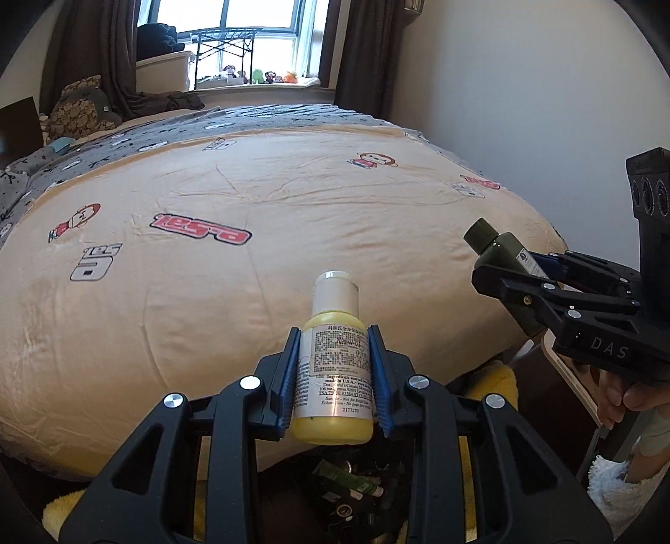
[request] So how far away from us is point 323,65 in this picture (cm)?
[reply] 140.6
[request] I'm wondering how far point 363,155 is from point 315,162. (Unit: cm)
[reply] 13.4
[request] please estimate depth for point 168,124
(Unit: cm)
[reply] 73.6
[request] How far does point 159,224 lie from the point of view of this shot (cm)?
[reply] 25.3
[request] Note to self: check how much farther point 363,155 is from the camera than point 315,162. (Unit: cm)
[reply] 7.6
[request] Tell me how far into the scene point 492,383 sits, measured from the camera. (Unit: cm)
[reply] 50.2
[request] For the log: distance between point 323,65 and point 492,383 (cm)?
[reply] 201.0
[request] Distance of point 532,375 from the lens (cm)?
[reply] 54.5
